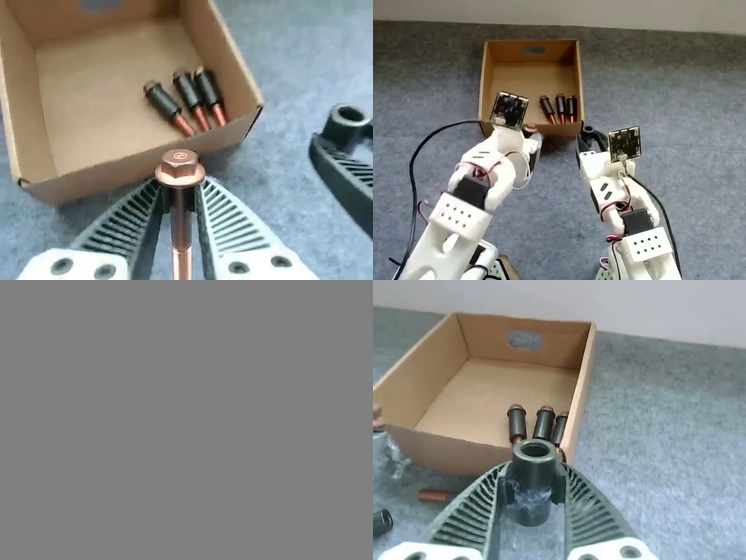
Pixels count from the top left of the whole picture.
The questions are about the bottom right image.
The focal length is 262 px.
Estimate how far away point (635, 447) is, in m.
0.27
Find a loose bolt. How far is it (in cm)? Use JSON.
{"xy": [434, 496], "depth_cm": 23.9}
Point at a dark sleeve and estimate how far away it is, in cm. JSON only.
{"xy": [533, 473], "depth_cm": 10.5}
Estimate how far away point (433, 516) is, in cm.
23.4
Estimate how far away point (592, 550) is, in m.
0.07
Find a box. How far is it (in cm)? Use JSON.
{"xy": [580, 391], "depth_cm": 23.1}
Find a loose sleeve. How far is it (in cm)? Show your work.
Position in the image: (382, 520)
Opposite edges: (382, 509), (382, 534)
Size in the image = 534 − 509 = 25 px
Physical size ≈ 2.0 cm
Distance = focal length × physical size / size in the image = 262 × 2.0 / 25 = 21.0 cm
